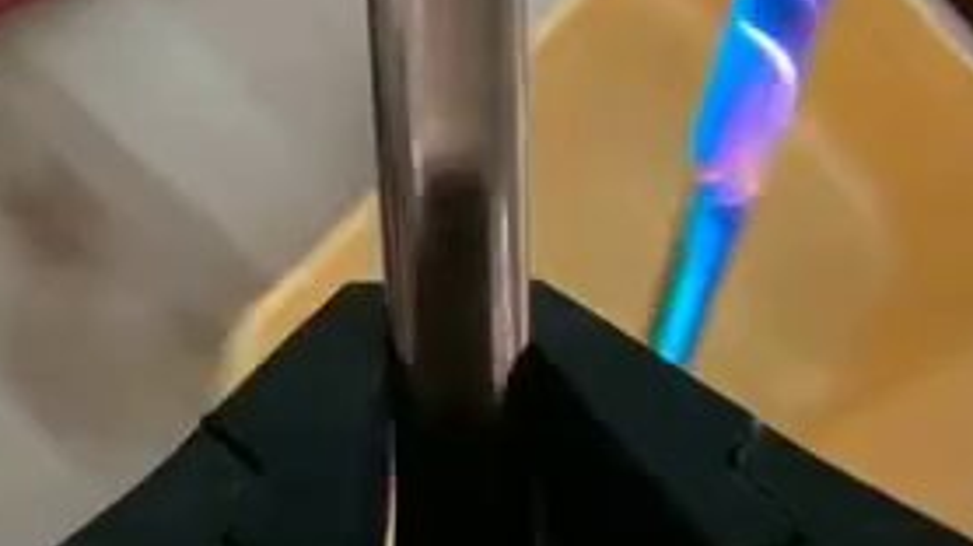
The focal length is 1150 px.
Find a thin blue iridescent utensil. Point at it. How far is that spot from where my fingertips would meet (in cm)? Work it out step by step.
Where the fingertips would meet: at (474, 344), depth ≈ 10.9 cm
Thin blue iridescent utensil: at (754, 89), depth ≈ 24.3 cm
Forward = object depth − fingertip depth = 24.3 − 10.9 = 13.4 cm
Right of the fingertips ≈ 7.3 cm
Down from the fingertips ≈ -3.1 cm
Total distance = √(forward² + right² + down²) = √(13.4² + 7.3² + (-3.1)²) = 15.6 cm
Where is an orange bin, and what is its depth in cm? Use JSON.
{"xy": [964, 264], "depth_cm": 29.9}
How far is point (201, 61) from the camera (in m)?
0.279
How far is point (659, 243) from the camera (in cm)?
30.1
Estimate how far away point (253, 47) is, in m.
0.283
